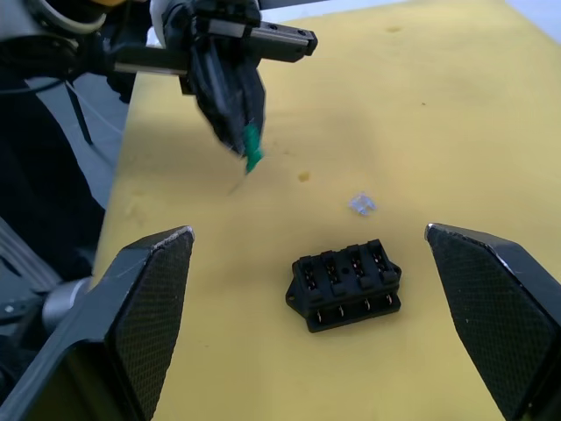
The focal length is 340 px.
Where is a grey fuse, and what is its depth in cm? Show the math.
Location: (362, 203)
Endpoints: (354, 196), (368, 213)
Size in the image = sqrt((368 - 354)^2 + (213 - 196)^2) = 22 px
Actual size: about 1.9 cm
Distance = focal length * actual size / size in the image = 340 * 1.9 / 22 = 29.4 cm
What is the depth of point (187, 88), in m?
0.214
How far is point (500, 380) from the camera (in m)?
0.072
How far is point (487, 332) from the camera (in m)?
0.075
